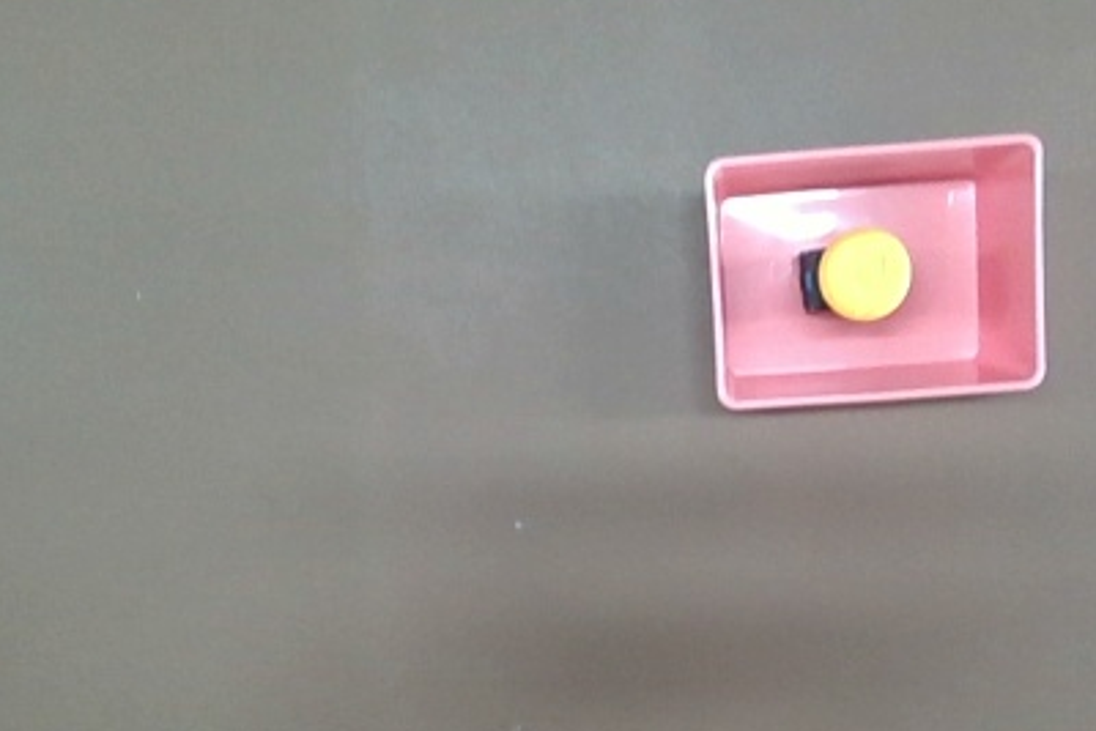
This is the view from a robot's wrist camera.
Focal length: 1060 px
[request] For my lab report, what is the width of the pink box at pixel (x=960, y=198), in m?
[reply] Around 0.153m
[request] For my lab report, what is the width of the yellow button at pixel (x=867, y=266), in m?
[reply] Around 0.039m
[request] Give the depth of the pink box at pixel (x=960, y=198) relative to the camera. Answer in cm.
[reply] Around 51.7cm
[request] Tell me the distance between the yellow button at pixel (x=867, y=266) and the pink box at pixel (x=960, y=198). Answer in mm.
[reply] Around 105mm
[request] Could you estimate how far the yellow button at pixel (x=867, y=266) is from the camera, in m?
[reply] Around 0.448m
